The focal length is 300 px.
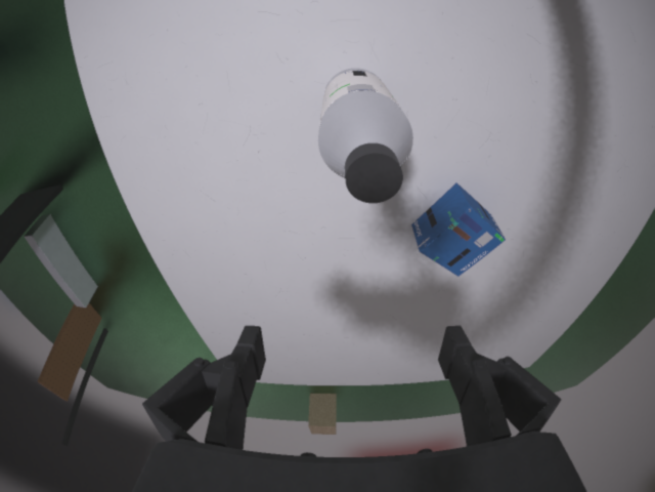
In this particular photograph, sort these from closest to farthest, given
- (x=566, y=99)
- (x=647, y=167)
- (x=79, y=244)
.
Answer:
(x=566, y=99), (x=647, y=167), (x=79, y=244)

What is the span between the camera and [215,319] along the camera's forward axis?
21.18 inches

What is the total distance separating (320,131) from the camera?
0.586 feet

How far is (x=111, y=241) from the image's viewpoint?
1.538 metres

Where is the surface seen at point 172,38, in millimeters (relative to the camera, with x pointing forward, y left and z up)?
(215, 151, 202)

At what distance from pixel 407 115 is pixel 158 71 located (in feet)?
0.860

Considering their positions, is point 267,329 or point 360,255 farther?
point 267,329

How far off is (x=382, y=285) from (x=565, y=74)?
387mm

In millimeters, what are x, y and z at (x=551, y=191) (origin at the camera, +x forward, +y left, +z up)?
(321, -302, 74)

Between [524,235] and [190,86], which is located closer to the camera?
[190,86]

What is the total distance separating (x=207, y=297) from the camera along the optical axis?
49.1cm

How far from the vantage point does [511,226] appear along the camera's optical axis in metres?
0.366

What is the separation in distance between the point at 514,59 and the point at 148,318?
2.653 m

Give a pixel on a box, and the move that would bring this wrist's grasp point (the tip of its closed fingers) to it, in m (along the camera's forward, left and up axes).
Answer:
[456,231], offset (0.160, -0.129, 0.069)

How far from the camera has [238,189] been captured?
34.0 centimetres

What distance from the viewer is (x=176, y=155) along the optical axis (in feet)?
1.005

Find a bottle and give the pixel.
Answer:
(366, 130)

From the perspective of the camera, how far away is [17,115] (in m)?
0.898

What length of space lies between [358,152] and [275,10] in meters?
0.183
